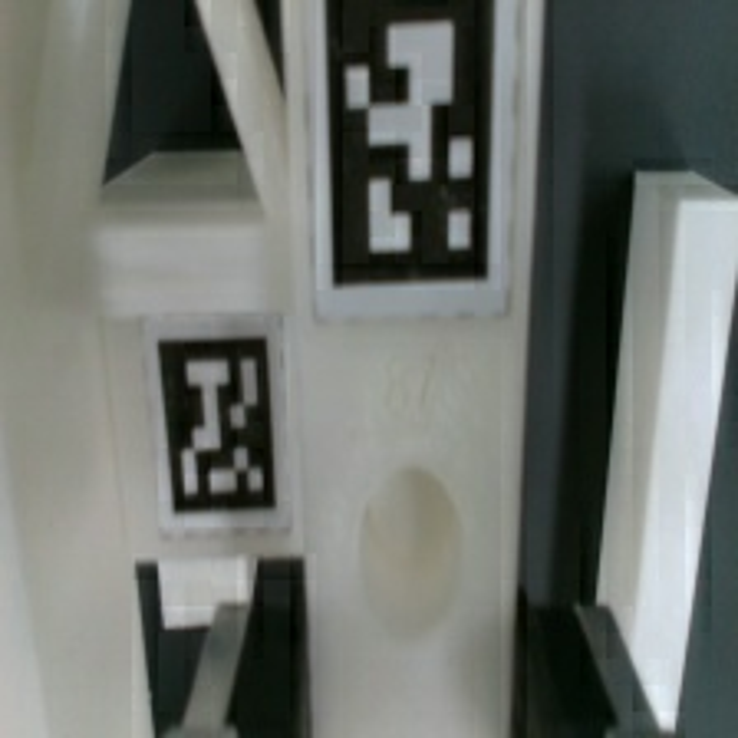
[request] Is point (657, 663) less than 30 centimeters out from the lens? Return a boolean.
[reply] True
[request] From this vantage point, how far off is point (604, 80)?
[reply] 17.7 centimeters.
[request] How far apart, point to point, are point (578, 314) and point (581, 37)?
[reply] 5.5 centimeters.
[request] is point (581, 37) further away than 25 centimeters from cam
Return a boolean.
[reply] False
